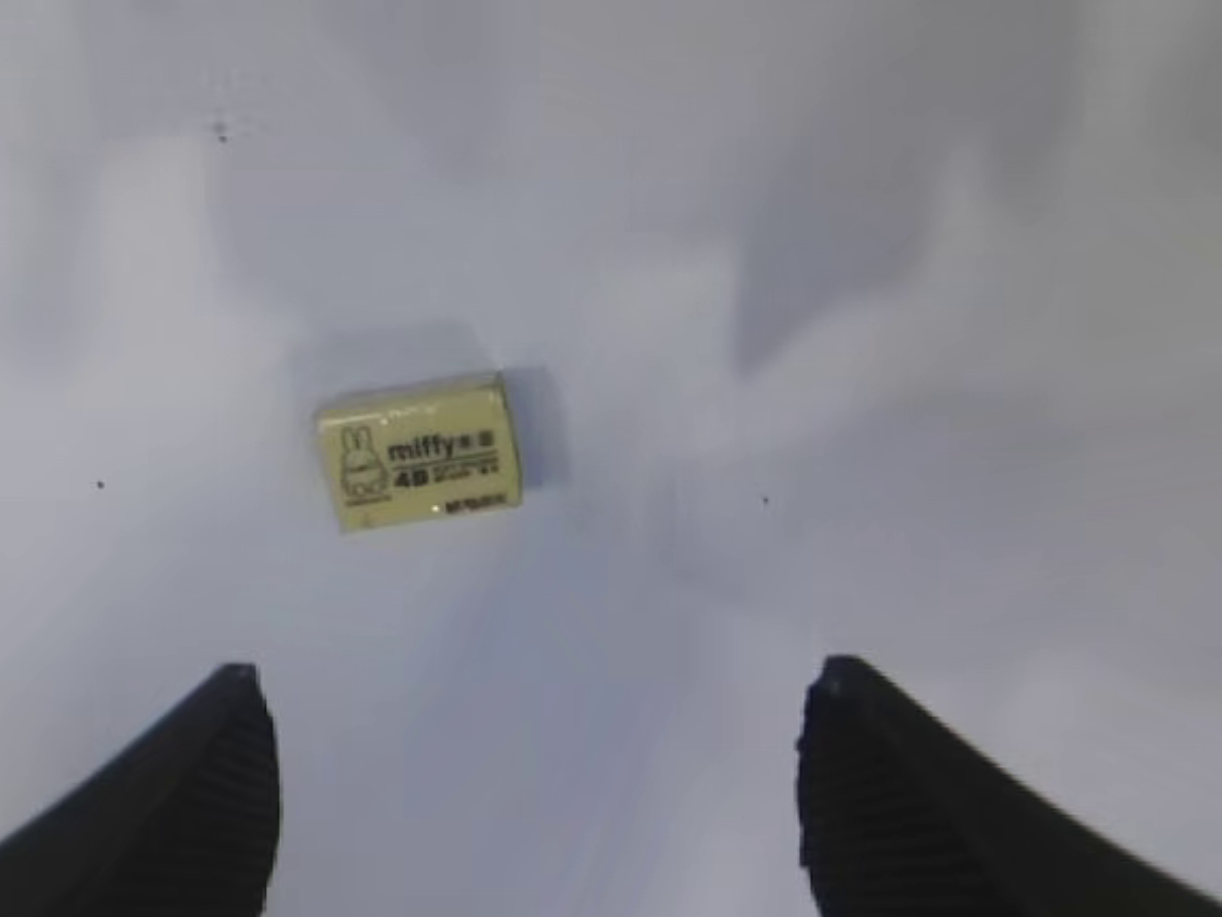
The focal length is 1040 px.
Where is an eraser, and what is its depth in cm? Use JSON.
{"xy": [421, 453], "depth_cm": 17.6}
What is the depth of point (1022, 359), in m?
0.184
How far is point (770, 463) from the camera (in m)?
0.190
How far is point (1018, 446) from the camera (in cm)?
18.9
